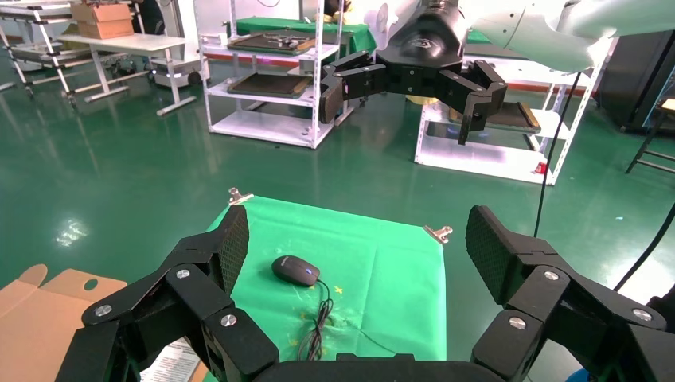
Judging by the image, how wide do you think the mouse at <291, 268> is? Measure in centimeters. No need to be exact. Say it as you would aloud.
Five centimetres.
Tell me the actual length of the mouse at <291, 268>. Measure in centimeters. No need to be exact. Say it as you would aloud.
Ten centimetres.
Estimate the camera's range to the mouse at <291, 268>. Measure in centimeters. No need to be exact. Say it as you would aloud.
Seventy-one centimetres.
